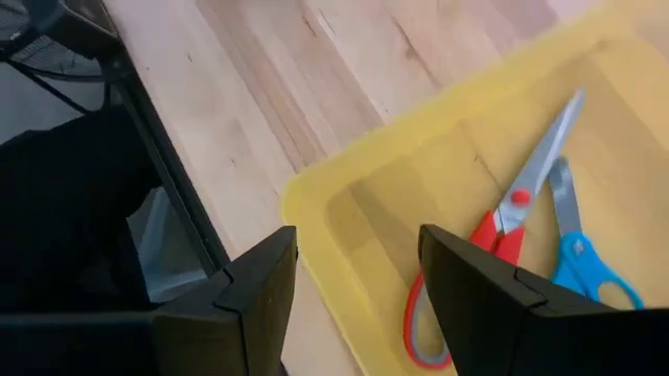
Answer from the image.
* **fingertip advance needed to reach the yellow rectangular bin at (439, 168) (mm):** 115
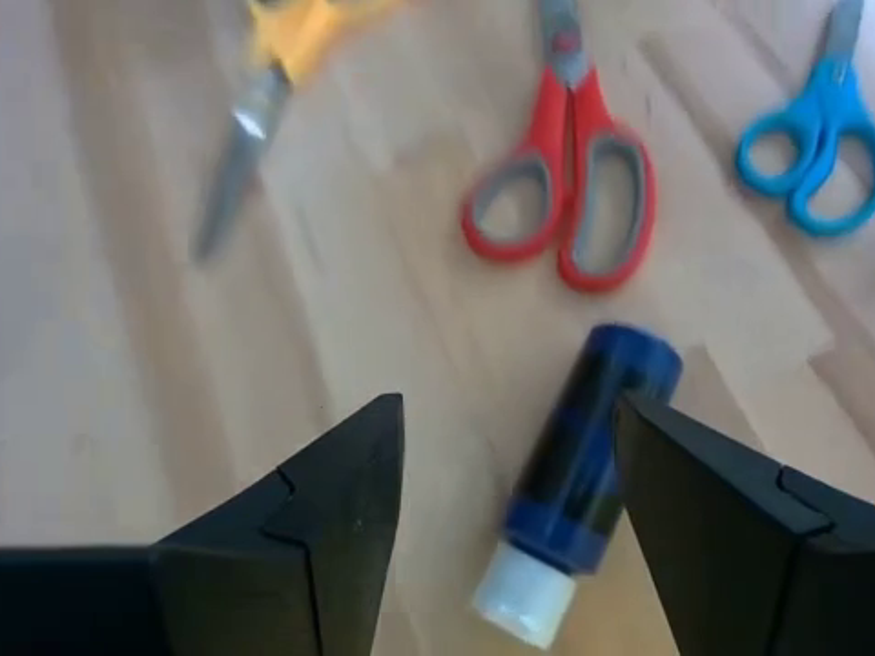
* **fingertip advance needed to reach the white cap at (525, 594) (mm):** 37
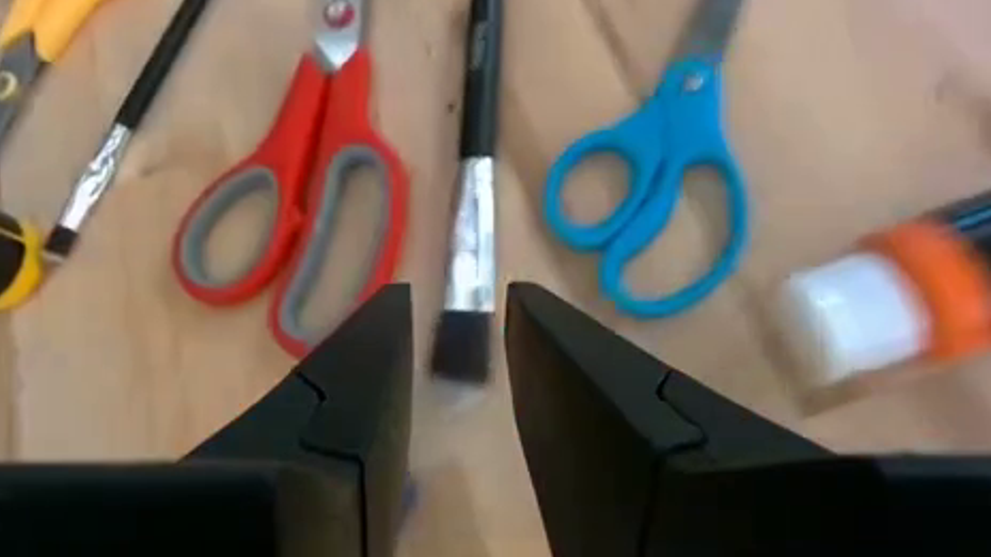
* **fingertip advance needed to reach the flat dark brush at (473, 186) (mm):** 103
